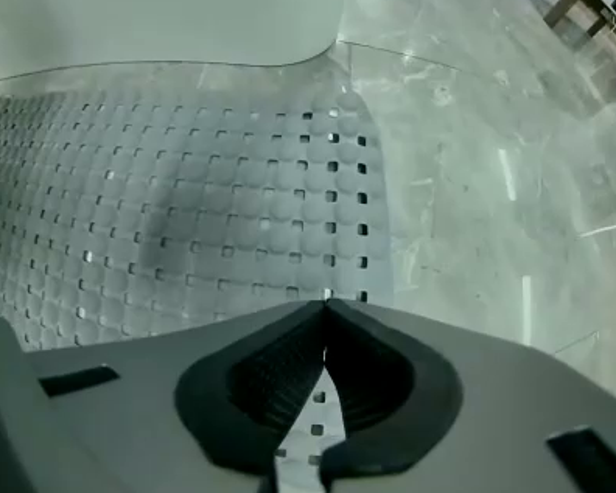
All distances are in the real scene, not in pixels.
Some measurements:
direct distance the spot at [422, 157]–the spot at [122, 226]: 29.8 cm
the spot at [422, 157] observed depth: 21.1 cm
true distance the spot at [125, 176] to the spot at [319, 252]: 19.8 cm
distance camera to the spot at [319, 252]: 19.6 cm
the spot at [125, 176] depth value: 19.1 cm
